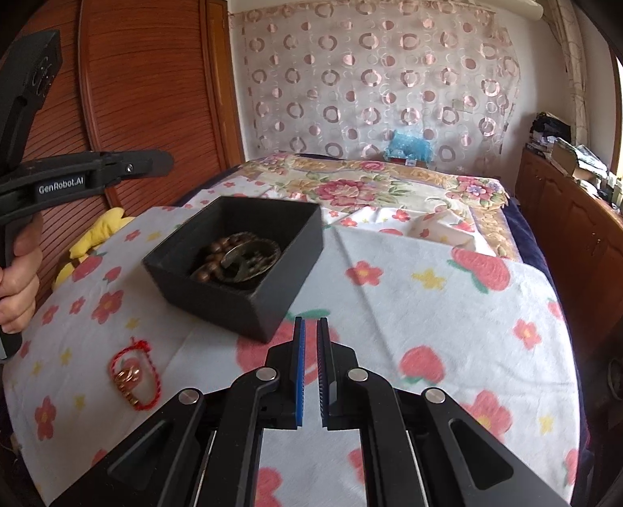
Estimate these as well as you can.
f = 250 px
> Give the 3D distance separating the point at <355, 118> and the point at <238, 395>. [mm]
2040
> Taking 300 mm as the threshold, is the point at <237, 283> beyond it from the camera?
no
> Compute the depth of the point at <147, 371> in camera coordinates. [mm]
156
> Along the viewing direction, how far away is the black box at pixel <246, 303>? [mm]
148
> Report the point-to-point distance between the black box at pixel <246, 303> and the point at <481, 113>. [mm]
2033
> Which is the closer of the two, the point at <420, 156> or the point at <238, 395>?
point at <238, 395>
